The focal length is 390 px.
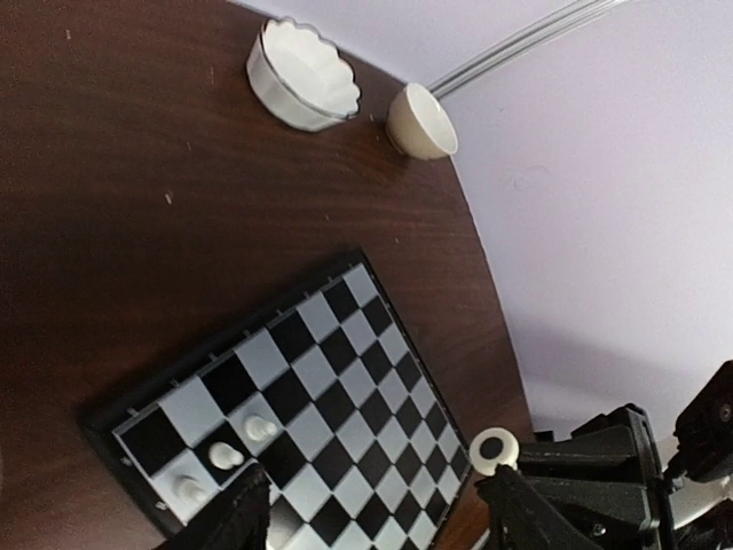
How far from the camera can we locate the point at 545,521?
0.205 ft

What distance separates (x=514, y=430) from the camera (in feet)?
1.764

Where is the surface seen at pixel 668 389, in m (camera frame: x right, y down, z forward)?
(0.477, 0.169, 0.493)

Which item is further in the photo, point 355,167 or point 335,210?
point 355,167

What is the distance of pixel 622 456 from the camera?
5.80 inches

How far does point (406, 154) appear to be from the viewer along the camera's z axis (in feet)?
1.727

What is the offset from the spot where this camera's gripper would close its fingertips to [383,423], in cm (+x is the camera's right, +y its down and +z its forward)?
(0.4, 6.5, 22.4)

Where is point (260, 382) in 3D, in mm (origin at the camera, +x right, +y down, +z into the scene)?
(-78, 64, 245)

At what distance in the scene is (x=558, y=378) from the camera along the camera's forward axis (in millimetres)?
618

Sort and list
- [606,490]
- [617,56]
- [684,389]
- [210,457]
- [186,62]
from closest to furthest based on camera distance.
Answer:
[606,490], [210,457], [186,62], [684,389], [617,56]

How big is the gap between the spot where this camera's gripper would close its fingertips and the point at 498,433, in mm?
66

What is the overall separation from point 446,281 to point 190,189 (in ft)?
1.128

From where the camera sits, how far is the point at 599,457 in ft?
0.485

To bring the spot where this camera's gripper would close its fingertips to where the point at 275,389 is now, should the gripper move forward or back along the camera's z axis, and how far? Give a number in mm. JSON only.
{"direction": "forward", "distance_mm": 159}

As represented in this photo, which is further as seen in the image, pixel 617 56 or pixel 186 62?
pixel 617 56

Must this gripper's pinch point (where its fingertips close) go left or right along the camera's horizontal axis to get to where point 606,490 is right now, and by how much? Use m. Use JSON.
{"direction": "right", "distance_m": 0.100}

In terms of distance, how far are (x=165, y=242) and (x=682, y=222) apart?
2.221ft

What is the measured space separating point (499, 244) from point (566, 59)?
0.380 meters

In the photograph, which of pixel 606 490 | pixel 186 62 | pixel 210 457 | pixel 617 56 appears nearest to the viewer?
pixel 606 490

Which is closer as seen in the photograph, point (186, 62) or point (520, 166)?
point (186, 62)

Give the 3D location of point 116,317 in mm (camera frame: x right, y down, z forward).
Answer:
(-159, 19, 198)

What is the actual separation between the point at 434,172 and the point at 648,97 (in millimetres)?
405

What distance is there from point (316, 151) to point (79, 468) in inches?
13.95

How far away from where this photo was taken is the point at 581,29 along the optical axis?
0.539 metres

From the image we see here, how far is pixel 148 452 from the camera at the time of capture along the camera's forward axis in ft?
0.573

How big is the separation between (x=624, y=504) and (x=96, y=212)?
335 mm

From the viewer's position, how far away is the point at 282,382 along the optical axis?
0.847 ft
